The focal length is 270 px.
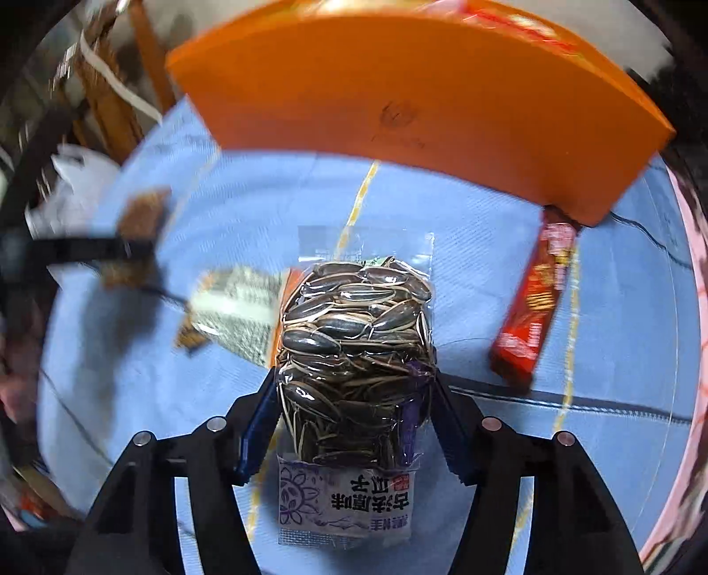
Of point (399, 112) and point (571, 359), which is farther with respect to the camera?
point (399, 112)

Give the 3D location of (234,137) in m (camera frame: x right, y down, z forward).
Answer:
(-0.102, -0.139, 0.186)

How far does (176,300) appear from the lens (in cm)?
14.5

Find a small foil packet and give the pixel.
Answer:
(239, 305)

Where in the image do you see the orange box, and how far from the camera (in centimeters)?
[421,89], 11.1 centimeters

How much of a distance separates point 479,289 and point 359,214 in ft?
0.25

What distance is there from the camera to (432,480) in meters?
0.10

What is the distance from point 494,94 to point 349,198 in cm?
10.5

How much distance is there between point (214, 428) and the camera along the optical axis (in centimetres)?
7.0

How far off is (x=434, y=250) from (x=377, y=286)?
0.180ft

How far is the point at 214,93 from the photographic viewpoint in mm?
141

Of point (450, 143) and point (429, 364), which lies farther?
point (450, 143)

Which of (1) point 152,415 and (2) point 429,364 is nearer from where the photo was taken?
(2) point 429,364

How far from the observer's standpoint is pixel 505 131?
11.5 cm

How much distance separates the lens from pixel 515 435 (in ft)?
0.22

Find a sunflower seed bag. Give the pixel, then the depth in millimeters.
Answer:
(354, 350), 90 millimeters

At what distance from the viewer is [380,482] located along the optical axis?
0.262 ft

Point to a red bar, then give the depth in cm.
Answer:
(531, 310), 11.6 cm

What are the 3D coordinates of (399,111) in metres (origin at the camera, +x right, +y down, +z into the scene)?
(0.026, -0.111, 0.131)

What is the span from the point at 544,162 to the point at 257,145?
213 mm

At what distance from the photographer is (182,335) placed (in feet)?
0.45
